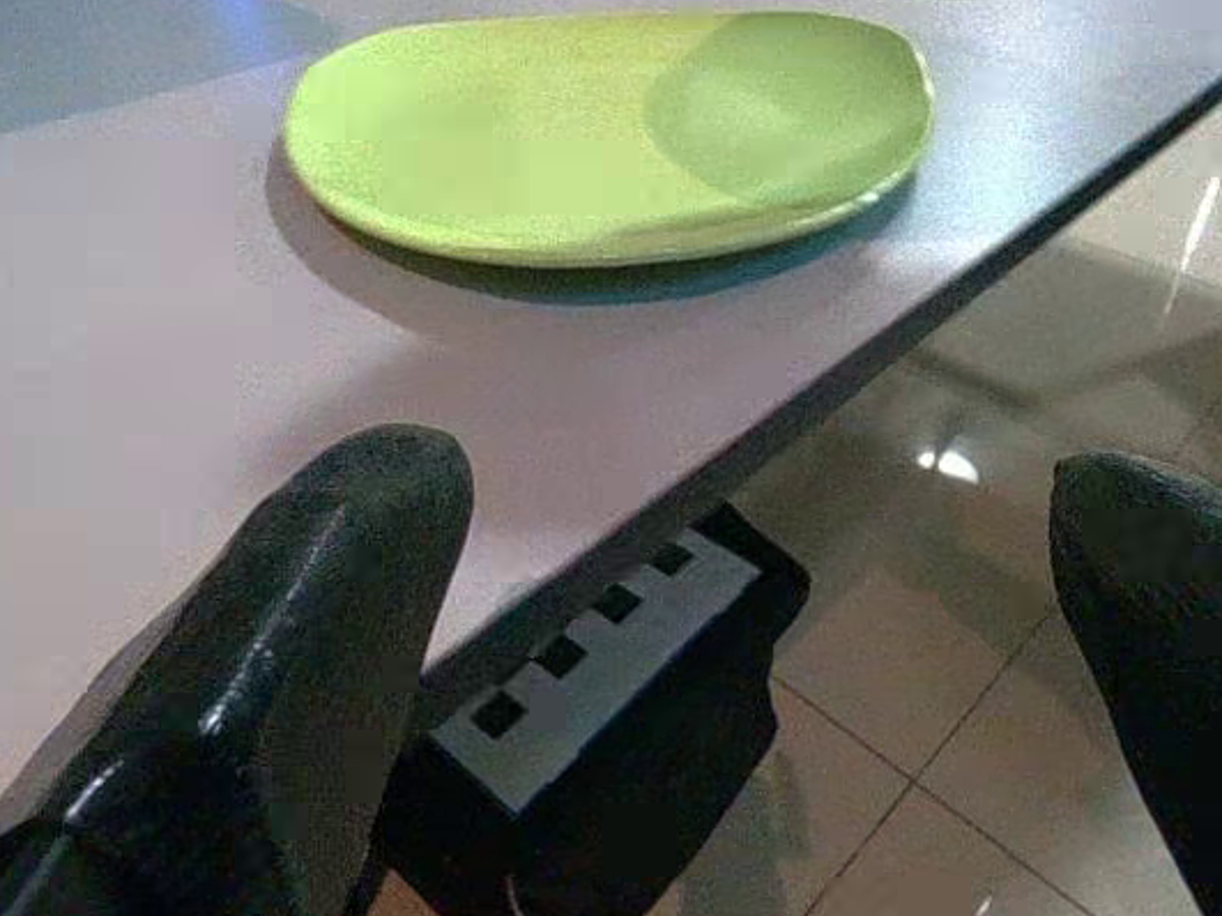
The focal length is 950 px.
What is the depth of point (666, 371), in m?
0.223
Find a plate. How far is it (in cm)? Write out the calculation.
Pixel: (587, 139)
Opposite edges: (288, 150), (928, 131)
Span in the image = √((928 - 288)² + (150 - 131)²) = 640 px
Actual span ≈ 19.8 cm
Depth = focal length × actual span / span in the image = 950 × 19.8 / 640 = 29.4 cm
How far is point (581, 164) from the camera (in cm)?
30.2
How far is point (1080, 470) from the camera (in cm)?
9.6
